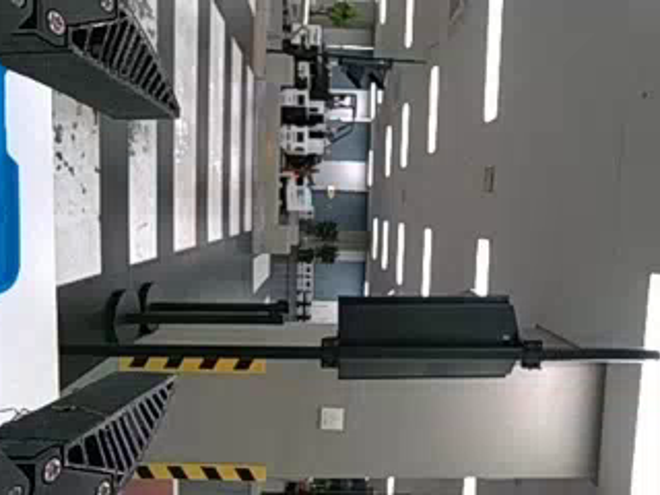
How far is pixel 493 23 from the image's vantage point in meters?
4.332

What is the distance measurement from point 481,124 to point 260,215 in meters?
3.745

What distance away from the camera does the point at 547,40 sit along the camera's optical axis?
10.857ft

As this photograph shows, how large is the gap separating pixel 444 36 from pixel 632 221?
483.1 cm

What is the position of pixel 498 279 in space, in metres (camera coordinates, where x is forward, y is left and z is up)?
(4.081, -1.551, -0.296)

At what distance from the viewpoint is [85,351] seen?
5.476 feet

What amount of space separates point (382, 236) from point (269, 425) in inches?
314.58

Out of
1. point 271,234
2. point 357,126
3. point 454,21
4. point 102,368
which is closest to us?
point 102,368

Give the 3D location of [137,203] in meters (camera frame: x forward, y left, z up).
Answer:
(2.661, 1.141, 0.263)

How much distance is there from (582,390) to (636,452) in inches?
15.10

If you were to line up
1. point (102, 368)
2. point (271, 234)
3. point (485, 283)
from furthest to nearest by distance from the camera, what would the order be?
point (271, 234) → point (485, 283) → point (102, 368)

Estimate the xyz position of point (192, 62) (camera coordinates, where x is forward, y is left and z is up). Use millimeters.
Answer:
(3570, 1095, 1477)

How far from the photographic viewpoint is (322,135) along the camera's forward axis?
10.568m

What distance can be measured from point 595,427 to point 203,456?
2.220m

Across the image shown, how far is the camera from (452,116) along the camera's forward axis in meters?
5.785

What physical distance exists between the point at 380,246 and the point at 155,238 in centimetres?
776.8

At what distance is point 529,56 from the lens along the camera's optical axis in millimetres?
3616

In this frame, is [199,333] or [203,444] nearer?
[203,444]

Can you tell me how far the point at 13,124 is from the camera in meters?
0.512

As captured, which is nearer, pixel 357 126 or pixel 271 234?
pixel 271 234

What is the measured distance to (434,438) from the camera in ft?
8.222

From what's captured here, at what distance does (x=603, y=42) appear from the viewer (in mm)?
2603

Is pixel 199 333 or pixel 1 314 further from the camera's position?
pixel 199 333
